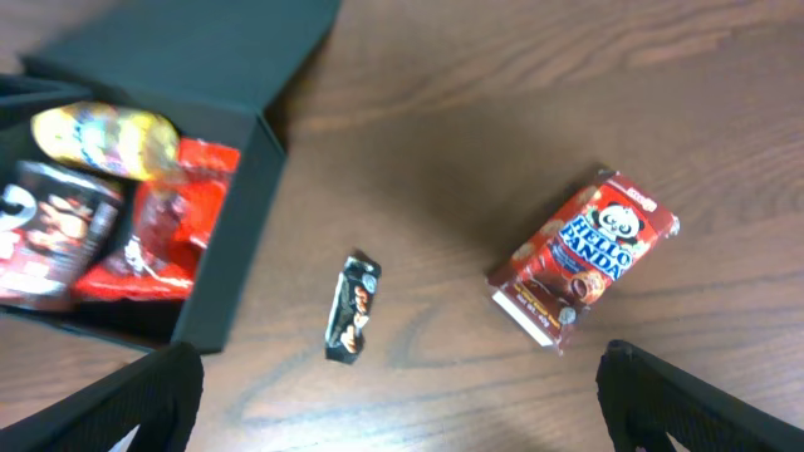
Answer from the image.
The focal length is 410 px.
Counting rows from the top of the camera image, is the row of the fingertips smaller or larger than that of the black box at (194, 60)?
larger

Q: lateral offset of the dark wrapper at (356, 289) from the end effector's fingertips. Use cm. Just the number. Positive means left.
3.5

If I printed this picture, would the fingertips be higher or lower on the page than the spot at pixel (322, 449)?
higher

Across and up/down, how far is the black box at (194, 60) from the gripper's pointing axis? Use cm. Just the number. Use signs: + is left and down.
(16.5, -5.6)

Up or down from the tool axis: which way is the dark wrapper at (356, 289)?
down

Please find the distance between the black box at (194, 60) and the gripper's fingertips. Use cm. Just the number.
32.5

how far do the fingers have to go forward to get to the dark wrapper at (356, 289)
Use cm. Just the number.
20.2

